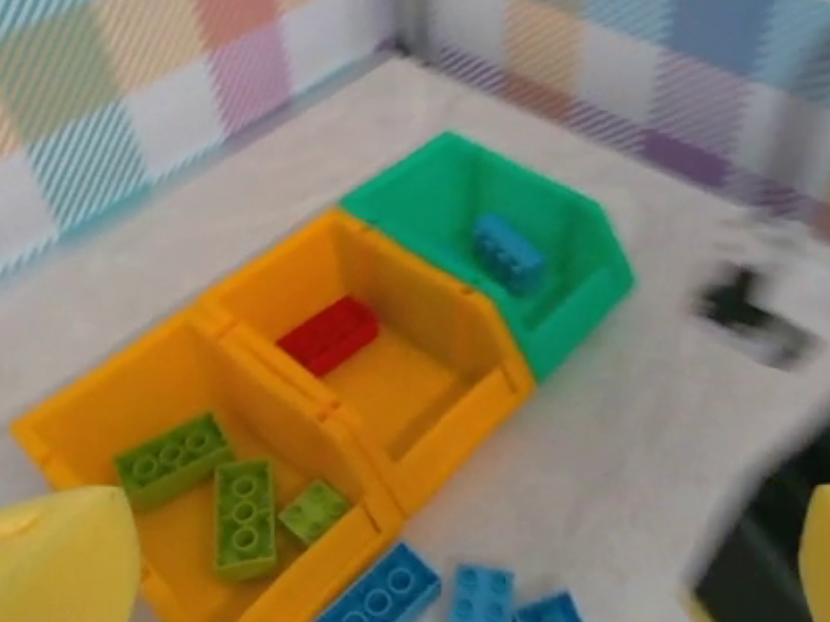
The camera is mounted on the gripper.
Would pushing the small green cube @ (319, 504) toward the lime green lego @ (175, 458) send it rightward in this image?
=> no
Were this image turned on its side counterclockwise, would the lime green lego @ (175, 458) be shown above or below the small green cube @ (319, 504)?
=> below
